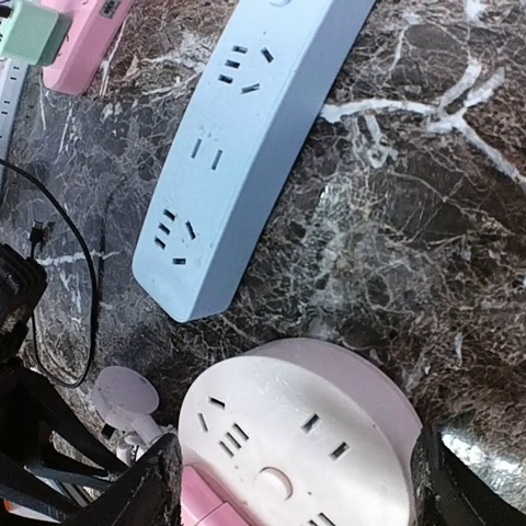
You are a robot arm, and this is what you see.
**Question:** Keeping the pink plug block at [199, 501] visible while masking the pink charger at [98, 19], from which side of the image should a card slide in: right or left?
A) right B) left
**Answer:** B

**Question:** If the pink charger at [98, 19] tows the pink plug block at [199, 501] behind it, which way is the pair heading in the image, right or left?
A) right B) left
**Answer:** B

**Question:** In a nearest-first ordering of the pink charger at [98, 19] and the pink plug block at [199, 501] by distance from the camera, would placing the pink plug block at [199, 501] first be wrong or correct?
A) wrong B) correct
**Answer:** B

